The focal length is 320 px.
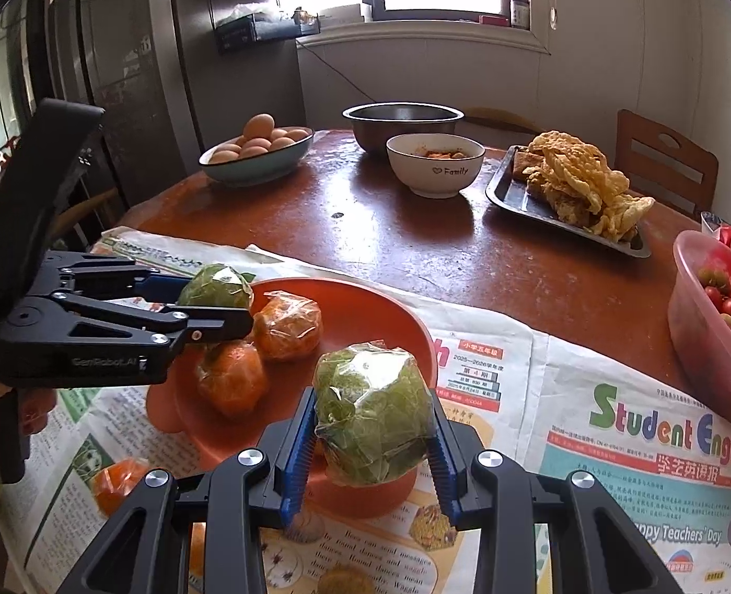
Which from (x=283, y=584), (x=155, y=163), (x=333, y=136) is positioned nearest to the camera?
(x=283, y=584)

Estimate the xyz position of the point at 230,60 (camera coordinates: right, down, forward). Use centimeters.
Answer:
(-39.6, -70.6, 69.1)

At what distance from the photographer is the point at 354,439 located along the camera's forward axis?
8.1 cm

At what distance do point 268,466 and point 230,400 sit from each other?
0.298 ft

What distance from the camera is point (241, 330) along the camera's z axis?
166 mm

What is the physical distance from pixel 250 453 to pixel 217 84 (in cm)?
98.2

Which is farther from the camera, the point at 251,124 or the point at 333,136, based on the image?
the point at 333,136

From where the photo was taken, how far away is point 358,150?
0.508 metres

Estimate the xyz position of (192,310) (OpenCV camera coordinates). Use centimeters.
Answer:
(-8.6, 0.5, 14.3)

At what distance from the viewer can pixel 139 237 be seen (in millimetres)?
334

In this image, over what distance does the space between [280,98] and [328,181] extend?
2.694 ft

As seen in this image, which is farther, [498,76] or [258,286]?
[498,76]

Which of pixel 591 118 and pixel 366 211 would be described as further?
pixel 591 118

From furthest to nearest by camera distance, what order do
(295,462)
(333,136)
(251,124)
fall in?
(333,136)
(251,124)
(295,462)

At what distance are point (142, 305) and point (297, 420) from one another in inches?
9.47

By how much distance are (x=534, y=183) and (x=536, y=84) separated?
0.832 meters

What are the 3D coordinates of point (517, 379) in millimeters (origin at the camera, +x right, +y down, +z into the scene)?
(92, 49, 174)

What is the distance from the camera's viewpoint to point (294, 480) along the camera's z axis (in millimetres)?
74

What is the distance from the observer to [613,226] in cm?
25.3

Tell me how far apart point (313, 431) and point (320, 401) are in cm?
1.3

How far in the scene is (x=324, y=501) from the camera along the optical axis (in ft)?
0.369

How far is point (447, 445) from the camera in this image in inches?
3.21

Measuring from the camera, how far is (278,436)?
86mm
